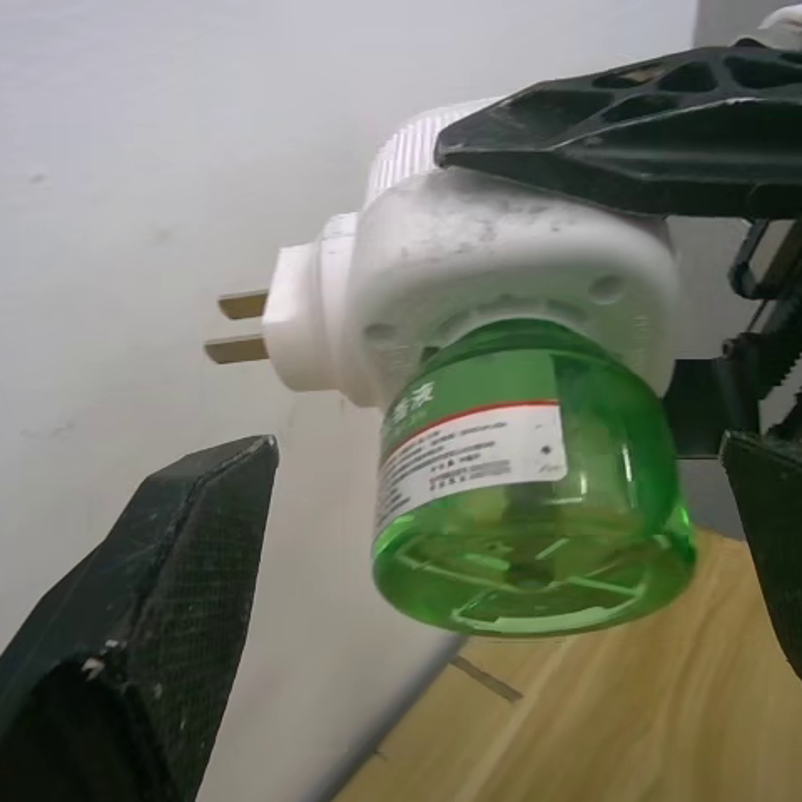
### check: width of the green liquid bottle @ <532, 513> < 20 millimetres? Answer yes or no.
no

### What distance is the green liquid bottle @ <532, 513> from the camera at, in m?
0.077

